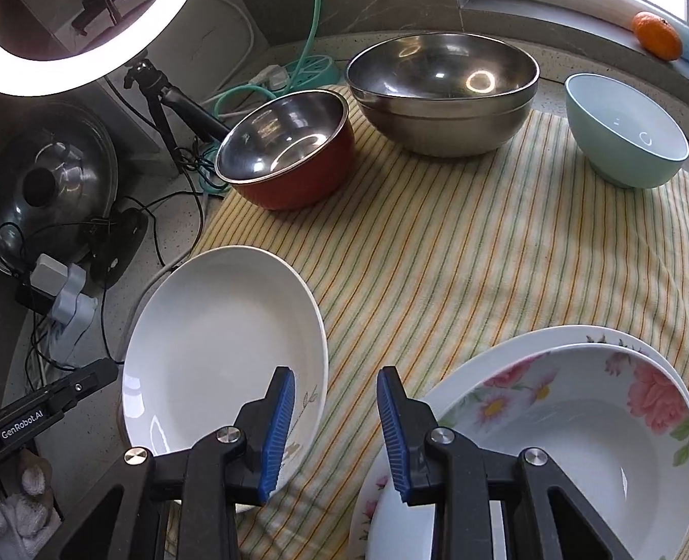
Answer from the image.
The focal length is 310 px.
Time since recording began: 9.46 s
Out of the flowered plate at pixel <394, 527> and the yellow striped cloth at pixel <461, 267>, which one is the farther away? Return JSON.
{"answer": "yellow striped cloth"}
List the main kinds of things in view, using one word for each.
Bowls, plates, cloth, gripper, cables, fruit
In this picture, how far from the camera is the spot at pixel <201, 304> in m? Return JSON.
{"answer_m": 0.23}
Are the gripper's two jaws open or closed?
The gripper's jaws are open.
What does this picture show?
A two-fingered gripper reaches over a counter covered with a striped cloth, with bowls and plates arranged on it.
The plain white plate at pixel <221, 349> vs the flowered bowl at pixel <563, 446>, which is nearer the lens? Return JSON.
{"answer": "flowered bowl"}
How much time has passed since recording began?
9.46 seconds
